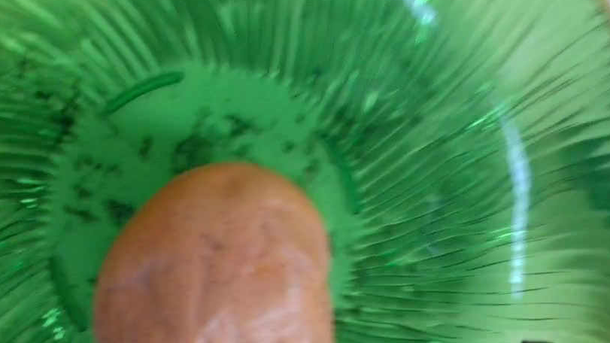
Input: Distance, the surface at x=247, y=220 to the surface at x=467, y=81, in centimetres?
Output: Straight line: 8.2 centimetres.
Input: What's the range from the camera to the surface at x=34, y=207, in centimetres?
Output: The depth is 22.5 centimetres.
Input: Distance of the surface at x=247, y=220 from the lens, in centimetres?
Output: Maybe 16.8 centimetres.
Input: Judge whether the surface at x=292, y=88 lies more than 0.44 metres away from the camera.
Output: No.
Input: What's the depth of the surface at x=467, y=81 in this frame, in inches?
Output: 8.1 inches, roughly.
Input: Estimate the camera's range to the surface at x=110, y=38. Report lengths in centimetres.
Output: The camera is 21.5 centimetres from the surface at x=110, y=38.
